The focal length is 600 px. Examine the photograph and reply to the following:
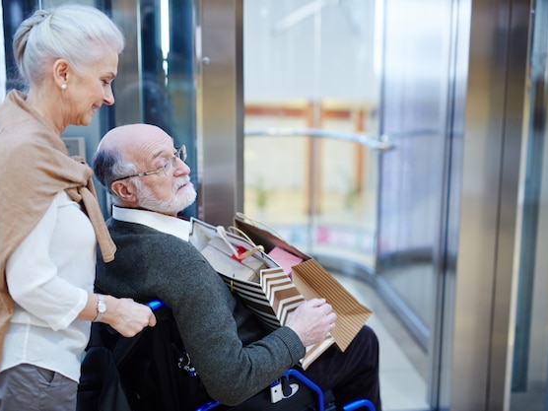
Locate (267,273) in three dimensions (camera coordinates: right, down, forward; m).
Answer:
(-0.02, 0.16, 1.44)

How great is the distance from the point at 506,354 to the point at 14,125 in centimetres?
192

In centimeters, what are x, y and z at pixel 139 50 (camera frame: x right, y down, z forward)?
(-42, -48, 185)

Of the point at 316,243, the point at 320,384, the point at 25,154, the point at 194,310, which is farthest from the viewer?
the point at 316,243

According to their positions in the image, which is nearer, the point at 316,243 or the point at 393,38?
the point at 393,38

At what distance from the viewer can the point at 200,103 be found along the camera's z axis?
193 cm

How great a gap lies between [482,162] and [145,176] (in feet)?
4.21

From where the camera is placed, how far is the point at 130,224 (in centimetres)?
146

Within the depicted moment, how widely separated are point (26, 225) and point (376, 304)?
300 centimetres

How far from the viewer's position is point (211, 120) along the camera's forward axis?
1955mm

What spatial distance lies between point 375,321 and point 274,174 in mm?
1691

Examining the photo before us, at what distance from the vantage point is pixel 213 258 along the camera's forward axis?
1.57 metres

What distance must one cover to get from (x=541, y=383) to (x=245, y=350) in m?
1.44

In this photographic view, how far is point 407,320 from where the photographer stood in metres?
3.38

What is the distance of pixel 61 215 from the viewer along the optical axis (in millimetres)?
1167

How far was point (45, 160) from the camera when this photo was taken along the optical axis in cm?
111

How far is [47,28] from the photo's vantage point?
3.88ft

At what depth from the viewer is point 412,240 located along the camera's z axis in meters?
3.41

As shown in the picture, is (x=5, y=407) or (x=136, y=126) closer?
(x=5, y=407)

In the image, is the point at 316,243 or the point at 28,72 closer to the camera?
the point at 28,72

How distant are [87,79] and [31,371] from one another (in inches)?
23.5

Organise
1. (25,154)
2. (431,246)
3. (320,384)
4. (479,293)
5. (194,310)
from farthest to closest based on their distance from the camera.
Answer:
(431,246) → (479,293) → (320,384) → (194,310) → (25,154)

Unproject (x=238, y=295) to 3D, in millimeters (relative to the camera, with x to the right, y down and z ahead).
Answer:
(-93, 232, 1539)
